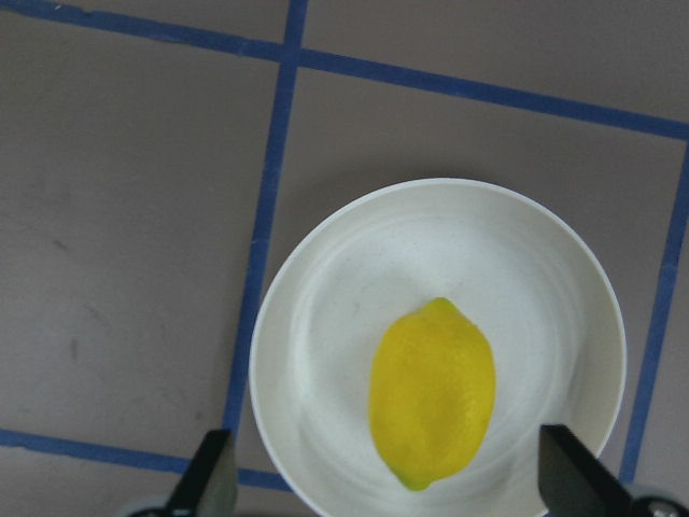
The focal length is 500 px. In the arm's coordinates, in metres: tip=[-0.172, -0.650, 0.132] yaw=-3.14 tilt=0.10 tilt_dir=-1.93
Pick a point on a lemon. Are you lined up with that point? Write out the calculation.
Lemon: at (432, 395)
Where the gripper would land: (361, 358)
Offset right in the picture ~ 0.028 m
Offset up in the picture ~ -0.006 m
Picture right, in the arm's axes = (cos(yaw), sin(yaw)) = (cos(-3.14), sin(-3.14)) = (-1.000, -0.002)
Picture up, in the arm's axes = (-sin(yaw), cos(yaw)) = (0.002, -1.000)
Move = offset right * picture right + offset up * picture up = 0.028 * (-1.000, -0.002) + (-0.006) * (0.002, -1.000) = (-0.028, 0.006) m
New position = tip + move = (-0.172, -0.650) + (-0.028, 0.006) = (-0.200, -0.644) m
Distance to move = sqrt((-0.028)**2 + 0.006**2) = 0.029 m
Lined up (within 0.02 m)? 0.029 >= 0.02, so no
